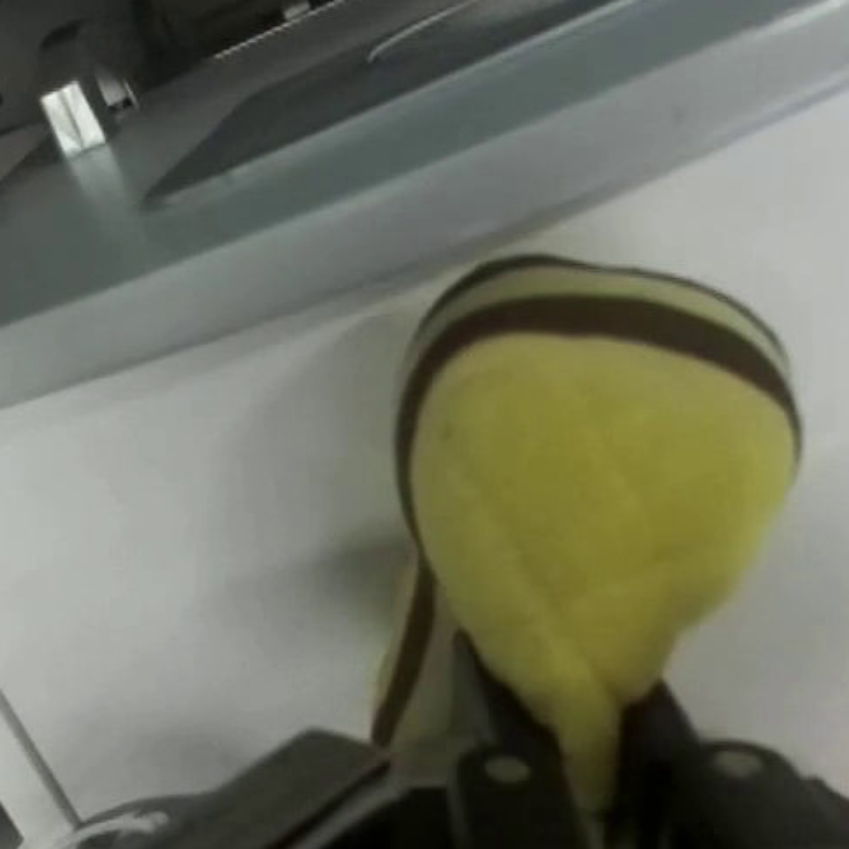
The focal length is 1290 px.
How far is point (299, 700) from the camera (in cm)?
21.5
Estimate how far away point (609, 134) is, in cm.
12.7
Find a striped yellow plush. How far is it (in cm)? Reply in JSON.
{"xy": [595, 413], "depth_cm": 14.5}
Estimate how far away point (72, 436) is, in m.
0.193
